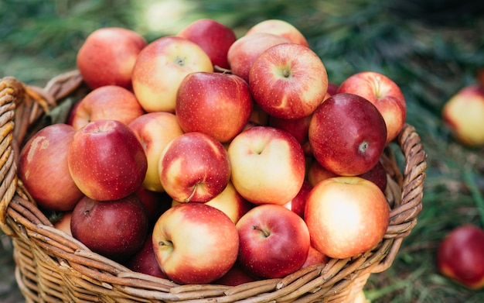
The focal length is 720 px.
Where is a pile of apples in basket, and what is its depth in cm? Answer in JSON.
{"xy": [216, 155], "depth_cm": 62.0}
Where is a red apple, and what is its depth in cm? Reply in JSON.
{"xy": [49, 168], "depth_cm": 65.8}
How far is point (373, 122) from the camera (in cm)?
63.8
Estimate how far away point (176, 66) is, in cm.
70.2
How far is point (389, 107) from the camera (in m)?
0.701
